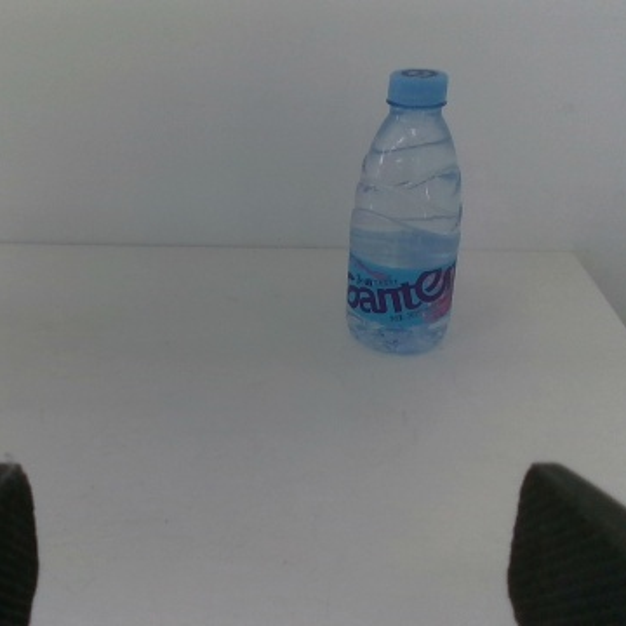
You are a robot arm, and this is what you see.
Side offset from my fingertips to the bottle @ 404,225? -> Close to 8.9 cm right.
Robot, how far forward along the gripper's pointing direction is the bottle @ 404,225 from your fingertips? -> Around 33.5 cm to go.
